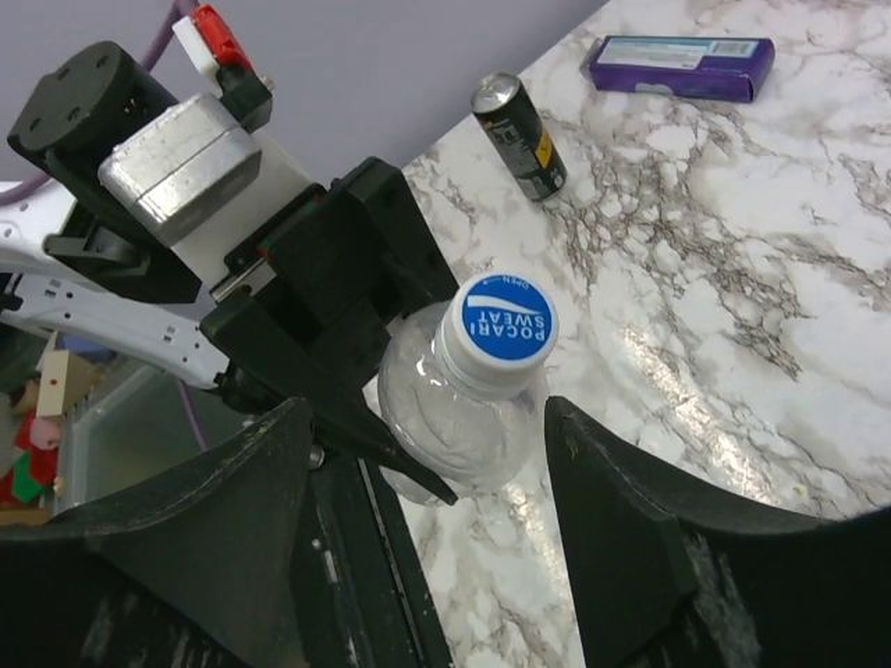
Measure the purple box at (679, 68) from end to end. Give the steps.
Actual span ≈ 19.8 cm
Opposite edges: (584, 65), (767, 71)
Apparent span = √((767 - 584)² + (71 - 65)²) = 183 px
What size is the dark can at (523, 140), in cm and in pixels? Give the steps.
Actual span ≈ 14.8 cm
Opposite edges: (485, 77), (554, 192)
Apparent span = √((554 - 485)² + (192 - 77)²) = 134 px
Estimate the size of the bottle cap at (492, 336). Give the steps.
Actual span ≈ 3.5 cm
Opposite edges: (461, 381), (532, 283)
Apparent span = √((532 - 461)² + (381 - 283)²) = 121 px
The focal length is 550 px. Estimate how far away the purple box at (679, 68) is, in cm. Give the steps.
Depth = focal length × actual span / apparent span = 550 × 19.8 / 183 = 59.5 cm
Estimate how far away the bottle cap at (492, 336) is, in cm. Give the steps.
Depth = focal length × actual span / apparent span = 550 × 3.5 / 121 = 15.9 cm
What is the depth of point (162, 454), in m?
0.828
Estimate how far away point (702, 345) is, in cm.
48.8
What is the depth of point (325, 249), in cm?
22.1
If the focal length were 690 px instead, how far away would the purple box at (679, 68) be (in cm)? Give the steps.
Depth = focal length × actual span / apparent span = 690 × 19.8 / 183 = 74.7 cm
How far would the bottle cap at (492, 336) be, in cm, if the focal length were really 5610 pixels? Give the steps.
Depth = focal length × actual span / apparent span = 5610 × 3.5 / 121 = 162.3 cm
